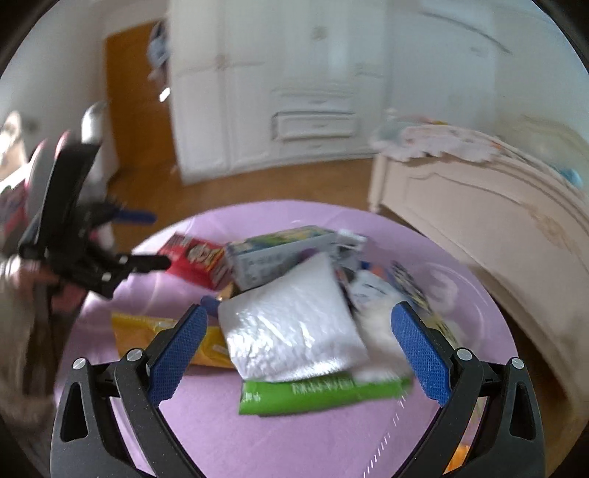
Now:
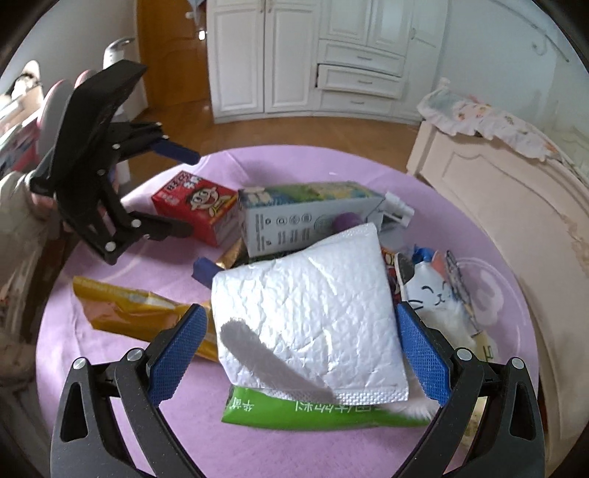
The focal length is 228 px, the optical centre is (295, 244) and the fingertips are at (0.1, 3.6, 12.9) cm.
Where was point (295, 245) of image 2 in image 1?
[273, 276]
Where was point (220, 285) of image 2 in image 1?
[224, 310]
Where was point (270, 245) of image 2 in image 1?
[255, 280]
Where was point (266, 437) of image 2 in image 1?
[276, 424]
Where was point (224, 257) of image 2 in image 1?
[220, 296]
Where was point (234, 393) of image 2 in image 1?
[245, 388]
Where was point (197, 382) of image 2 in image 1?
[215, 388]
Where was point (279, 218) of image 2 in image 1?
[259, 259]
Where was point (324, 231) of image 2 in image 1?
[292, 264]
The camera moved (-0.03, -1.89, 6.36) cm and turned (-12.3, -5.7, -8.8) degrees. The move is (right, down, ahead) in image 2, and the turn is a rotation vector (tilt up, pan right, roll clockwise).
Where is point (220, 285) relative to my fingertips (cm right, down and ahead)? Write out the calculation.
Same point in image 1: (224, 310)
Lens distortion: small
Without the rotation = (224, 310) rotated by (12.3, 5.7, 8.8) degrees = (245, 249)
Shift in y = 249 - 285 = -36 px
Pixels from centre = 249 - 244 = 5 px
Depth = (focal length × move down - pixels from centre × move ahead) / shift = (228 × (-1.89) - 5 × 6.36) / (-36) = (-430.92 - 31.8) / (-36) = -462.72 / (-36) = 12.9 cm
Right of the camera ≈ -4.5 cm
Down from the camera ≈ 2.4 cm
From the fingertips = (right, down, depth) - fingertips = (-4.5, 2.4, 12.9) - (0.1, 3.6, 12.9) = (-4.6, -1.2, 0.0) cm
Is that point where the fingertips would close? maybe
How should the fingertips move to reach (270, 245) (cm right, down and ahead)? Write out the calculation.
Same point in image 1: (255, 280)
Lens distortion: small
Without the rotation = (255, 280) rotated by (12.3, 5.7, 8.8) degrees = (277, 226)
Shift in y = 226 - 245 = -19 px
Pixels from centre = 226 - 244 = -18 px
Depth = (focal length × move down - pixels from centre × move ahead) / shift = (228 × (-1.89) - (-18) × 6.36) / (-19) = (-430.92 - (-114.48)) / (-19) = -316.44 / (-19) = 16.7 cm
Right of the camera = (x - centre x) × depth / focal length = (270 - 295) × 16.7 / 228 = -1.8 cm
Down from the camera = (y - centre y) × depth / focal length = (245 - 244) × 16.7 / 228 = 0.1 cm
From the fingertips = (right, down, depth) - fingertips = (-1.8, 0.1, 16.7) - (0.1, 3.6, 12.9) = (-1.9, -3.5, 3.8) cm
Is that point where the fingertips would close? no
